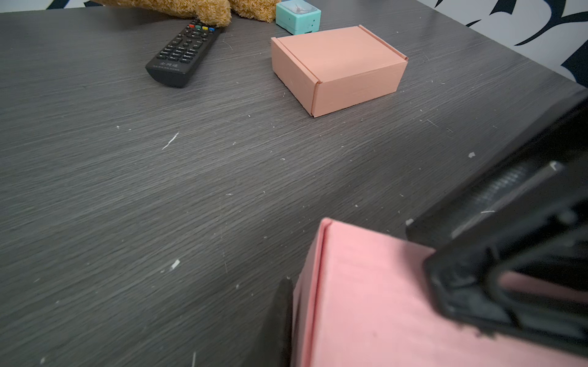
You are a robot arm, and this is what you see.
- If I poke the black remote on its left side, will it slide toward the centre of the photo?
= yes
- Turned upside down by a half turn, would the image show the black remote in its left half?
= no
